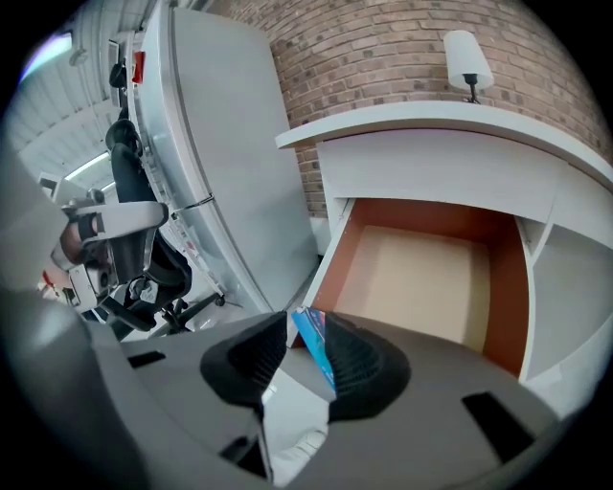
Work out which of pixel (427, 327) and the drawer @ (413, 277) is closer to the camera.

Pixel (427, 327).

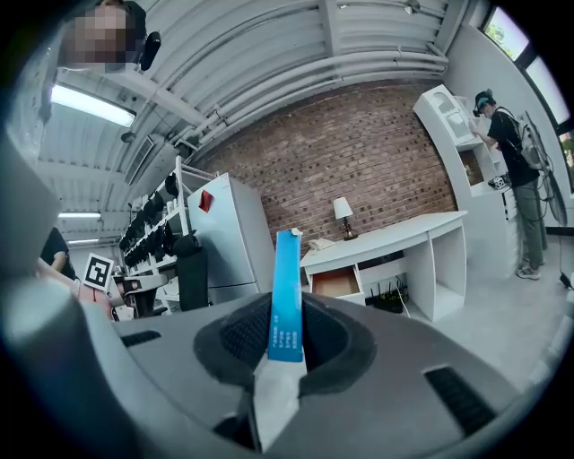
Work out which of the open drawer @ (336, 282) and pixel (271, 182) is closer to the camera.

The open drawer @ (336, 282).

